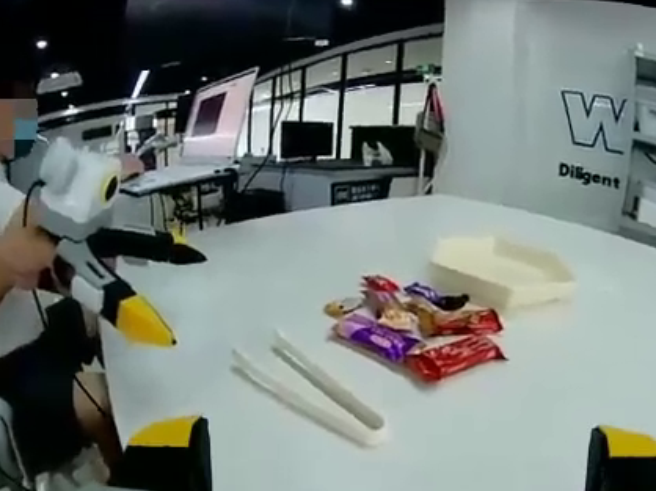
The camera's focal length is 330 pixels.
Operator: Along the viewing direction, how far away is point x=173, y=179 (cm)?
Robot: About 64 centimetres.
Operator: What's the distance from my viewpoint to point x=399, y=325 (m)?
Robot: About 0.31 metres.
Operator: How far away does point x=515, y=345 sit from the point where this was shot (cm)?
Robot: About 28 centimetres.
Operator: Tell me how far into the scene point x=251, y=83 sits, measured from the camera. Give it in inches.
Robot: About 27 inches.
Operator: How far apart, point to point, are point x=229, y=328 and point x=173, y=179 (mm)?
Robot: About 451 millimetres.
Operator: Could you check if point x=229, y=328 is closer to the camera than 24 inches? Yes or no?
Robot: Yes.
